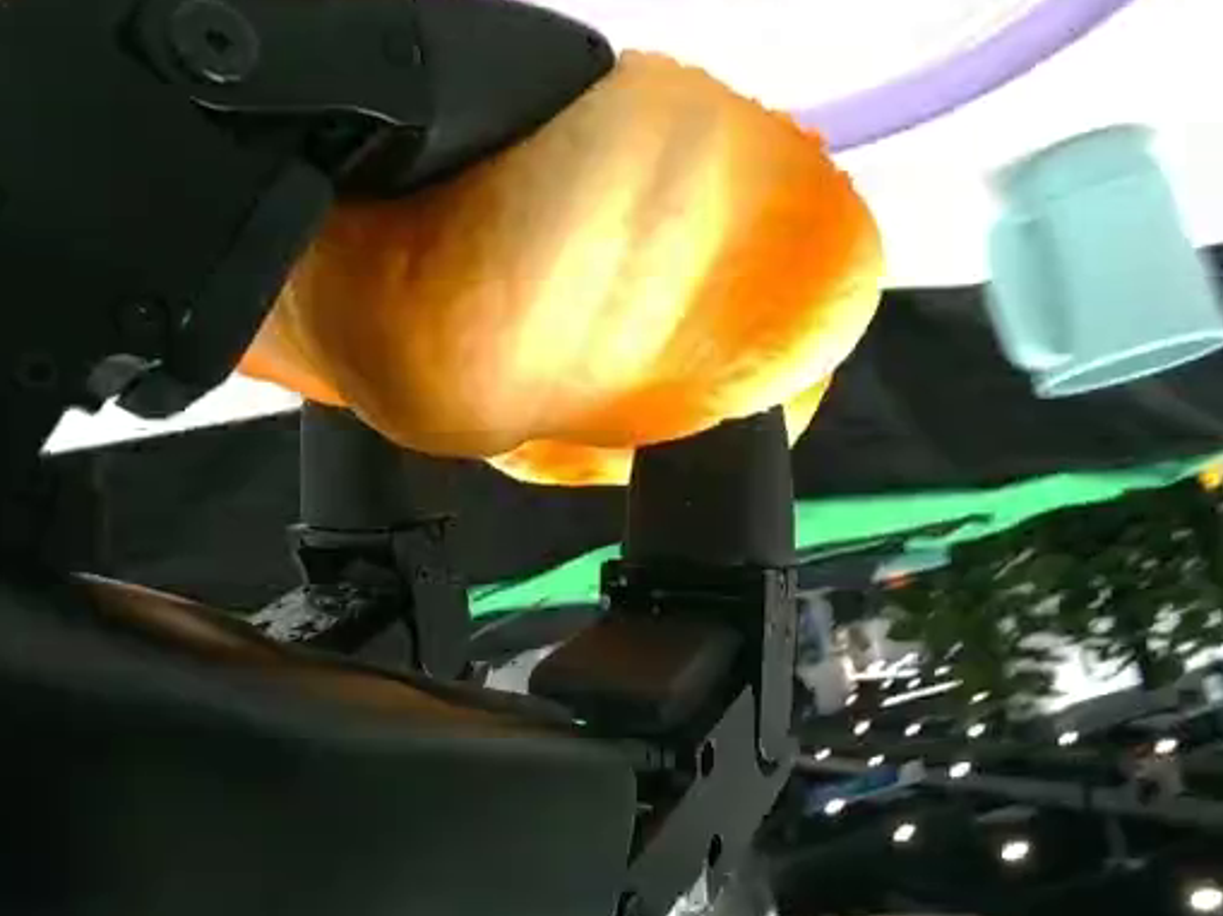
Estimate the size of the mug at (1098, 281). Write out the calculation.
True span: about 11.2 cm
Opposite edges: (1040, 149), (1140, 378)
Apparent span = sqrt((1140 - 1040)^2 + (378 - 149)^2) = 250 px
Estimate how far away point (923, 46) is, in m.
0.267
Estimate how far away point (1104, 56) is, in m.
0.329
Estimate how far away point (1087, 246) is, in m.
0.388
